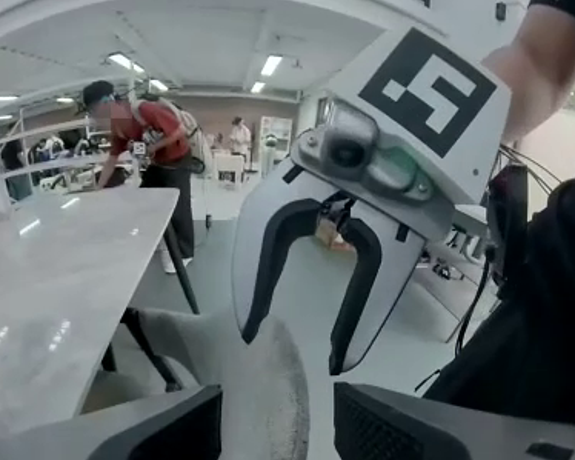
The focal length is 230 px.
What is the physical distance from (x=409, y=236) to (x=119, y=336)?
1.392 m

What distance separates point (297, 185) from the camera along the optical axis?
14.5 centimetres

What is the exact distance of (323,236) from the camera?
7.813ft

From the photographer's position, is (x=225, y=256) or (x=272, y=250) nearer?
(x=272, y=250)

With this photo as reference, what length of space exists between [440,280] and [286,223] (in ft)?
6.389

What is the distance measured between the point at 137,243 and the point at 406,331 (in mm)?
1507

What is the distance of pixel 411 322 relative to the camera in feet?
4.517

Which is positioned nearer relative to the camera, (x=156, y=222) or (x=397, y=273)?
(x=397, y=273)

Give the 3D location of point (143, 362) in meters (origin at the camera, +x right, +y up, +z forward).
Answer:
(-0.688, -0.605, 0.877)

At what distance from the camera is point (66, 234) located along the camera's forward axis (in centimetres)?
43.3

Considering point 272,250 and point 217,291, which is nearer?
point 272,250

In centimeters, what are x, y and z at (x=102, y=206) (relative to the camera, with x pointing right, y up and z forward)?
(-57.3, 9.3, 61.9)

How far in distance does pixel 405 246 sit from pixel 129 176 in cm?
319.9

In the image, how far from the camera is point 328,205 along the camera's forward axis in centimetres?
14.8

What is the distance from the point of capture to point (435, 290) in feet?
4.881

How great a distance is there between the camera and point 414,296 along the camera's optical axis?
1.652 m

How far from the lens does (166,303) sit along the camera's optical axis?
1.295 meters

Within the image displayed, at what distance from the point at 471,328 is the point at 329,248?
1408mm

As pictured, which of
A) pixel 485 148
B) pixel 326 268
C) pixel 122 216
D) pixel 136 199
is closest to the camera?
pixel 485 148

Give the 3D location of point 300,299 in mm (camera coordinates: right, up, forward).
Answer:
(91, -470, 1535)

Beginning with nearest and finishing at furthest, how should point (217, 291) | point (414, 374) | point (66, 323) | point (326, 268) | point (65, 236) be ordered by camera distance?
point (66, 323), point (65, 236), point (414, 374), point (217, 291), point (326, 268)

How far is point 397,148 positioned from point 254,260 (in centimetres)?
10.4

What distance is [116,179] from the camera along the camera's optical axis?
2.408 m
